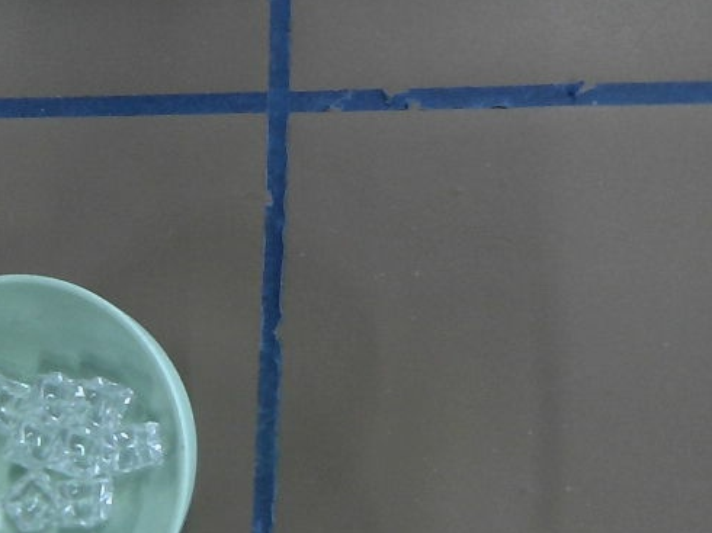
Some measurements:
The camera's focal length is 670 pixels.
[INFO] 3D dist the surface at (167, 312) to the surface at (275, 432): 7.2 centimeters
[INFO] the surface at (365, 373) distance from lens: 28.8 centimeters
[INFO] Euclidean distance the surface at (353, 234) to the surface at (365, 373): 6.1 centimeters
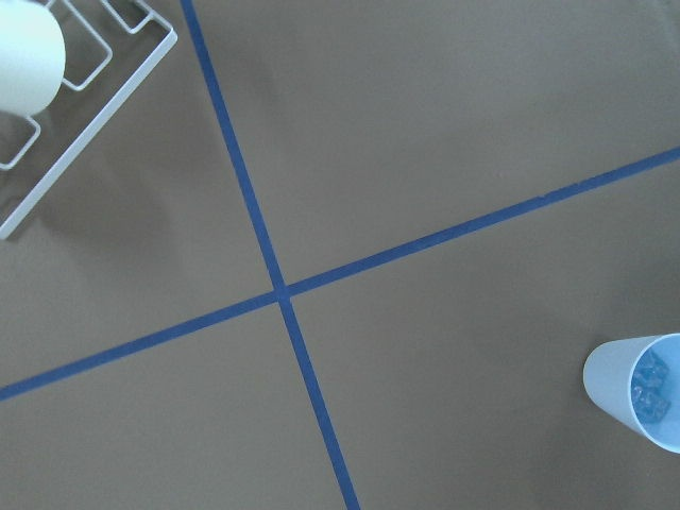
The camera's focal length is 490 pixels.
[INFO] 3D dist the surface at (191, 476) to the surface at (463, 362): 23.7 centimeters
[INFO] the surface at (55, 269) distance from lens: 40.9 centimeters
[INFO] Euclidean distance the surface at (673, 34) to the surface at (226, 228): 42.8 centimeters
